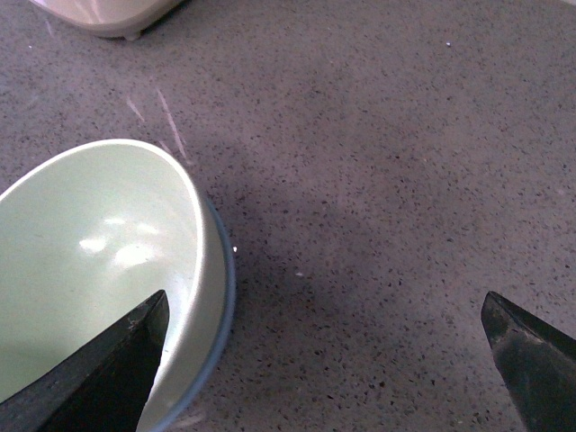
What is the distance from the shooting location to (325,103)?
26.8cm

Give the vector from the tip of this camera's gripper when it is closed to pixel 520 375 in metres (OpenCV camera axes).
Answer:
(0.048, 0.015, -0.015)

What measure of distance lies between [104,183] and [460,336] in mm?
207

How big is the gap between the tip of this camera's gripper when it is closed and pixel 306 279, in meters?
0.114

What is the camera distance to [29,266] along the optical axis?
183mm

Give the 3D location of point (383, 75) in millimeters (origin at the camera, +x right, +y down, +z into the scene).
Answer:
(74, -112, 276)

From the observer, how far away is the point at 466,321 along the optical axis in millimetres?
199

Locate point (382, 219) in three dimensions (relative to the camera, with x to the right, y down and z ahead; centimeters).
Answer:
(6.0, -0.1, 22.7)

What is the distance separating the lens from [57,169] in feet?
0.558

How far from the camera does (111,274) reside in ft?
0.692

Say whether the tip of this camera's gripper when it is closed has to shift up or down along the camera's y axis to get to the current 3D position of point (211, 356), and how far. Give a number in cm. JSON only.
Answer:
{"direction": "down", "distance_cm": 3.2}

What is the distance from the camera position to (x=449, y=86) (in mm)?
268

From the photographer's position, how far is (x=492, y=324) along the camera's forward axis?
0.096 metres

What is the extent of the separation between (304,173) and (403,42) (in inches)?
5.78

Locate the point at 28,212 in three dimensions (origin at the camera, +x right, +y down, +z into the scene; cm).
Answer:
(-12.8, -0.4, 17.4)

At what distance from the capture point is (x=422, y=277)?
0.690 ft

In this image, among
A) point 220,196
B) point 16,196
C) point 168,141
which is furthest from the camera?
point 168,141

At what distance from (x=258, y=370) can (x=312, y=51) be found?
0.793 feet

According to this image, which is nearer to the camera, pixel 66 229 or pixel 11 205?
pixel 11 205

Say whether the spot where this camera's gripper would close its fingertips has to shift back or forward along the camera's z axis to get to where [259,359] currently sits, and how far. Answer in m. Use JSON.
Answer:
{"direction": "forward", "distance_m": 0.097}

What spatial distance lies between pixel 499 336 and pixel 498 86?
0.239 meters

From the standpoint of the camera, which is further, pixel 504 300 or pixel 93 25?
pixel 93 25

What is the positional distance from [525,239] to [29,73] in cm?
39.5

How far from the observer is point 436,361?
0.192 meters

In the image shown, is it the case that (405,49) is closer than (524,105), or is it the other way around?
(524,105)

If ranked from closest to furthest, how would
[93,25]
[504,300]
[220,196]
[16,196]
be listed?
[504,300]
[16,196]
[220,196]
[93,25]

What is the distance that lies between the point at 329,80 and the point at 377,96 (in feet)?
0.128
